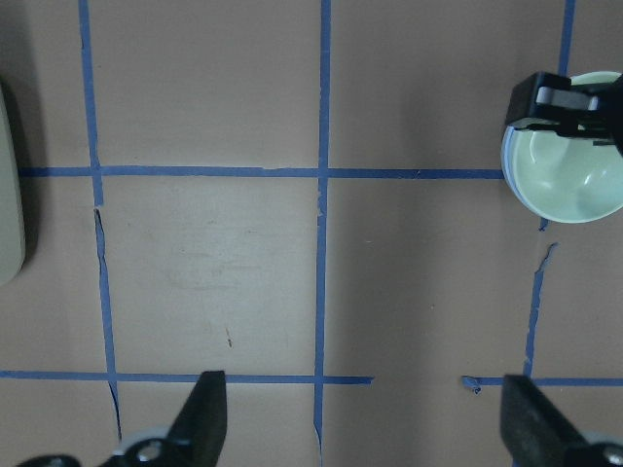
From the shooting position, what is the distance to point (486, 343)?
518 millimetres

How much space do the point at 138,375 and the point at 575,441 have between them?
516mm

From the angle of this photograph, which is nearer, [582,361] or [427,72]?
[427,72]

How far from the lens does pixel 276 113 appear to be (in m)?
0.47

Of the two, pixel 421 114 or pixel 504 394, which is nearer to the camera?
pixel 504 394

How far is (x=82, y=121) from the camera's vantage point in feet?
1.56

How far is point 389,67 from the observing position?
459 millimetres

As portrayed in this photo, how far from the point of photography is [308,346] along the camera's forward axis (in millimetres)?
523

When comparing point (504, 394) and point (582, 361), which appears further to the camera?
point (582, 361)

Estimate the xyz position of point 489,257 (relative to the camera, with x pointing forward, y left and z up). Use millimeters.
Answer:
(498, -193, -24)

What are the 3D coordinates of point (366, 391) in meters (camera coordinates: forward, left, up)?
(0.533, -0.062, -0.185)

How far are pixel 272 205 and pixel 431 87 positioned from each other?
20.6 centimetres

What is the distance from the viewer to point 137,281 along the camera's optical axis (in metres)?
0.51

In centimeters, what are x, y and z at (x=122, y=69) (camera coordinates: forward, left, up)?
(46.3, 19.7, 17.0)

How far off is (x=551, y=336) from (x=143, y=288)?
18.40 inches

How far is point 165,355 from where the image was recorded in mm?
528

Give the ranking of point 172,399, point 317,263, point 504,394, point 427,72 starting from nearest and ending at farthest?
point 504,394 → point 427,72 → point 317,263 → point 172,399

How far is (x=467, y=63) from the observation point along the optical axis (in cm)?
45.7

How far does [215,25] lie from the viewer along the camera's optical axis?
45.3 centimetres

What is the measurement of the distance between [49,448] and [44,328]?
0.16 m

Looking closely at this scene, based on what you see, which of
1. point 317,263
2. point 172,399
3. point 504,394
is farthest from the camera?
point 172,399

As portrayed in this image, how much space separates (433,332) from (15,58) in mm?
535

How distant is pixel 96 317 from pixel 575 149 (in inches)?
21.80
